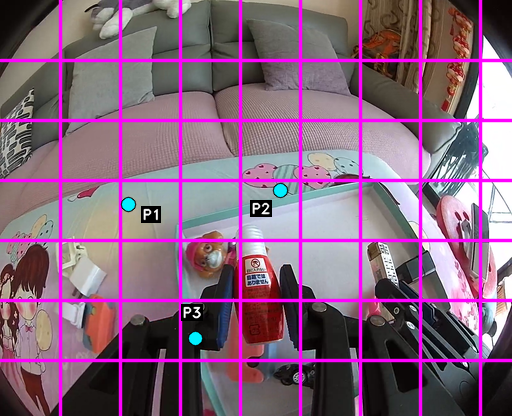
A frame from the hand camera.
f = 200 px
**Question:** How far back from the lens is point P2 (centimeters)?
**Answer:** 28.2 cm

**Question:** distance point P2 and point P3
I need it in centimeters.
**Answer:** 24.5 cm

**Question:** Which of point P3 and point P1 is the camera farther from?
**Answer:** point P1

